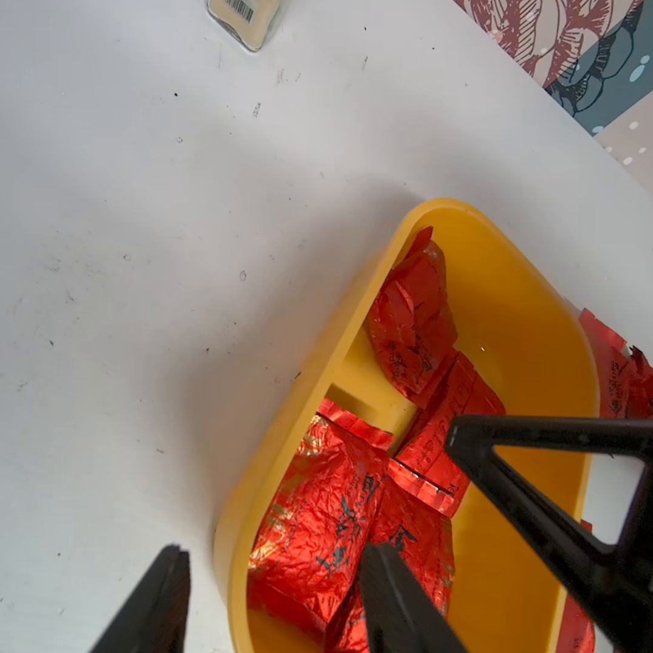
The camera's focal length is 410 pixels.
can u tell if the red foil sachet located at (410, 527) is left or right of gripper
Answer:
right
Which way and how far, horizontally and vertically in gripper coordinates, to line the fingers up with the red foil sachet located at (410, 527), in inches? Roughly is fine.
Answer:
3in right, then 4in down
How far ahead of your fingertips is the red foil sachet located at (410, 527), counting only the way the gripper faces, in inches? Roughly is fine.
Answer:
3in
